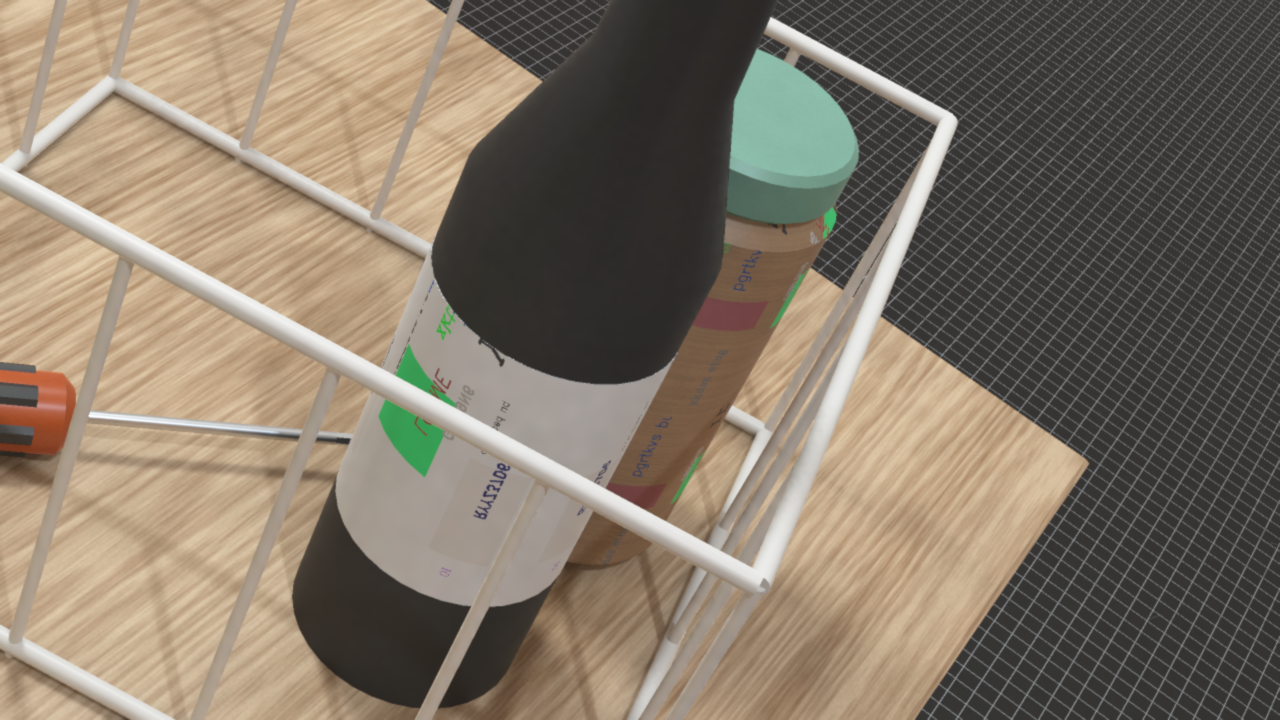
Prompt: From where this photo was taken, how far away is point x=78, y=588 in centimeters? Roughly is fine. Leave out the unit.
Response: 50

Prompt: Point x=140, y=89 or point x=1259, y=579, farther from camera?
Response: point x=1259, y=579

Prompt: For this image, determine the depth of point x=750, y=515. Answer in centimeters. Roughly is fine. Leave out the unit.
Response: 52

